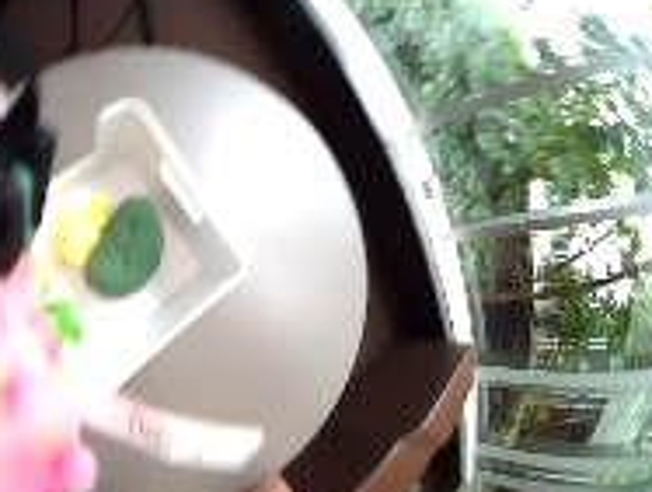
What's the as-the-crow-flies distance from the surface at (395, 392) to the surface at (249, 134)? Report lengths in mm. roughly 1214 mm
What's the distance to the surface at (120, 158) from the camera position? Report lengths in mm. roughly 306 mm
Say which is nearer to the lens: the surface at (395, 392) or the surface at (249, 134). the surface at (249, 134)
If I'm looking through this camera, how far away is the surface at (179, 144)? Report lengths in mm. roughly 413 mm
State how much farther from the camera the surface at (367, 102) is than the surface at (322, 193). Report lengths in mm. roughly 555 mm
